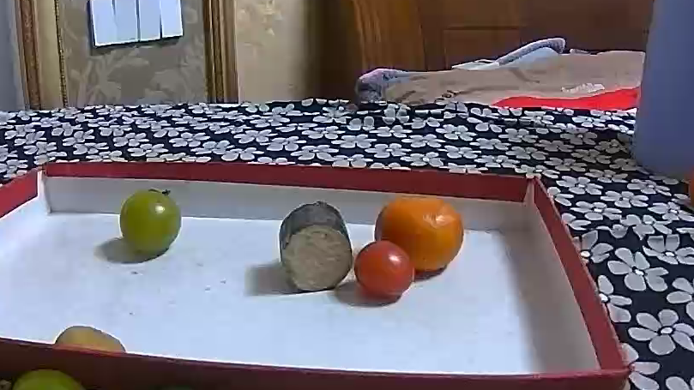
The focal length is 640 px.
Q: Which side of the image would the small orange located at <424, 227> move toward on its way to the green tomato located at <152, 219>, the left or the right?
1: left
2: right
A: 1
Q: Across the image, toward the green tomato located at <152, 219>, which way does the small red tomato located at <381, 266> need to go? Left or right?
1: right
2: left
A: 2
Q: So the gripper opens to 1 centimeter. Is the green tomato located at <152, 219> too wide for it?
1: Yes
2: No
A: 1
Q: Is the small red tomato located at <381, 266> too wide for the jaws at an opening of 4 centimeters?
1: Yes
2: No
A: 2
